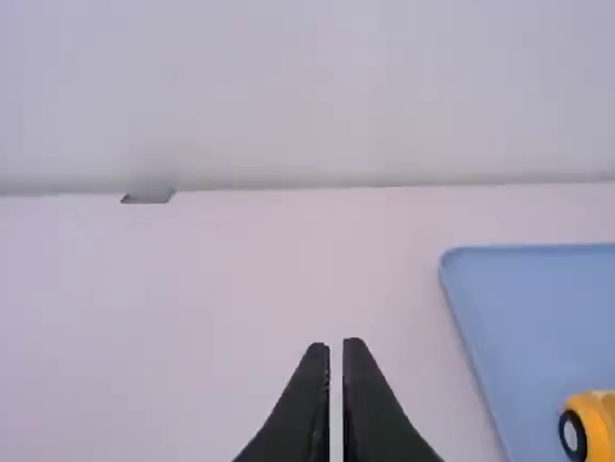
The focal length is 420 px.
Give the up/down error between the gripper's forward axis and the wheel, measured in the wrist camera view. down 6.7 in
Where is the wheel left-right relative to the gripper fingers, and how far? right 5.9 in
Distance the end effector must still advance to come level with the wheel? 4.3 in
